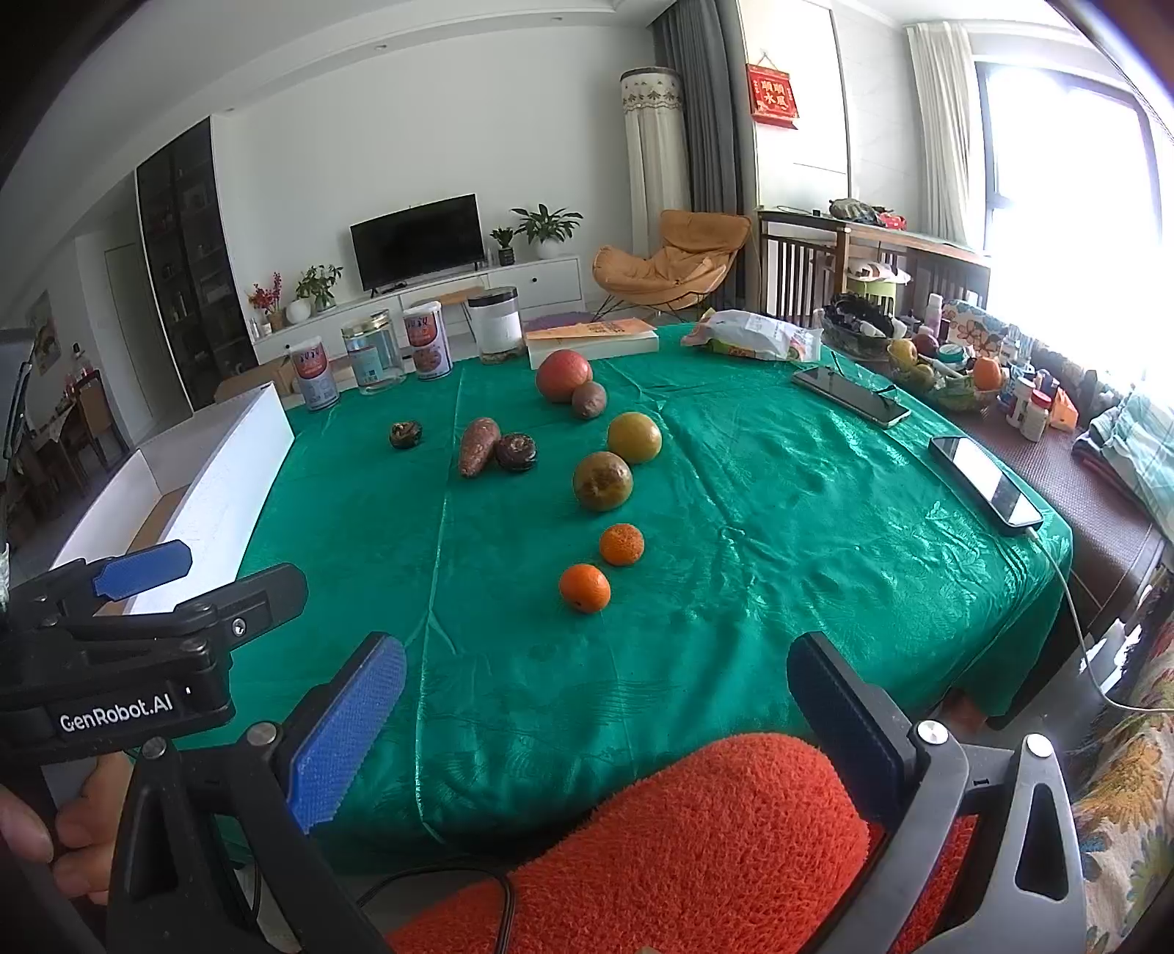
Moving a pointer rightward across the image, is the phone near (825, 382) reached after the round brownish-yellow fruit near (633, 435)?
=> Yes
Suppose someone rolled the round brownish-yellow fruit near (633, 435) directly at the phone. Would it head toward the left or right of the photo?
=> Right
